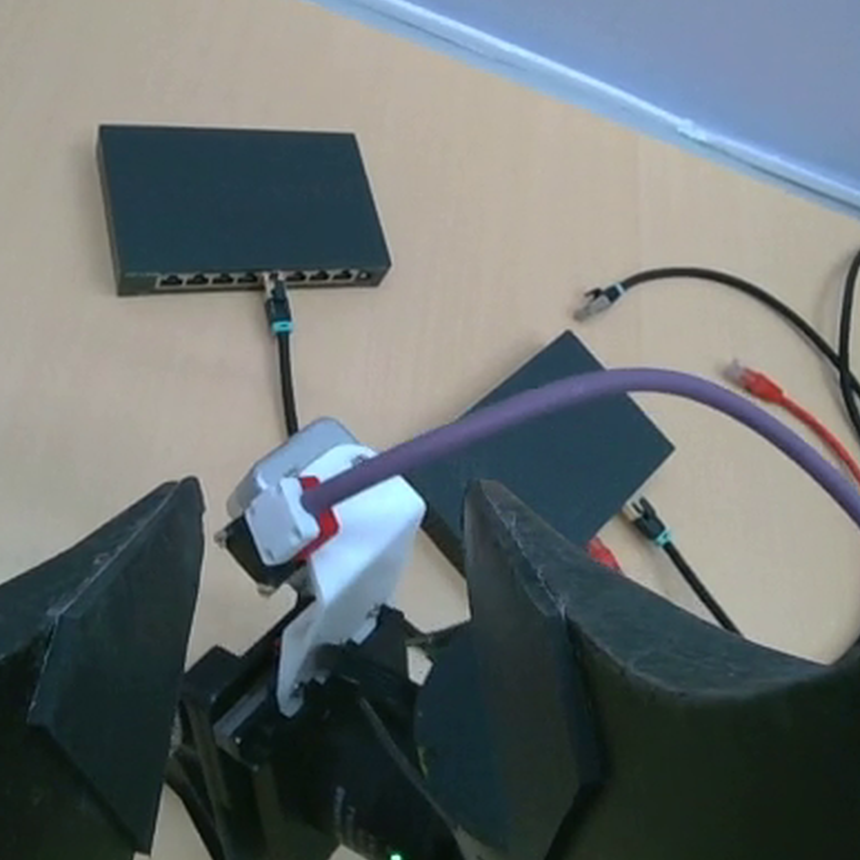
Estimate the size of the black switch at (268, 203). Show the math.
Real size ≈ 15.9 cm
Endpoints: (105, 210), (373, 200)
Size in pixels = √((373 − 105)² + (210 − 200)²) = 268 px
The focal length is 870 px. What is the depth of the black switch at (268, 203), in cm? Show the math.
Depth = focal length × real size / size in pixels = 870 × 15.9 / 268 = 51.6 cm
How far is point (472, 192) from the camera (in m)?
0.597
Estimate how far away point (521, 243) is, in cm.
59.2
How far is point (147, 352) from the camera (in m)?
0.467
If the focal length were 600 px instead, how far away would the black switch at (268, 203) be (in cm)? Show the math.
Depth = focal length × real size / size in pixels = 600 × 15.9 / 268 = 35.6 cm
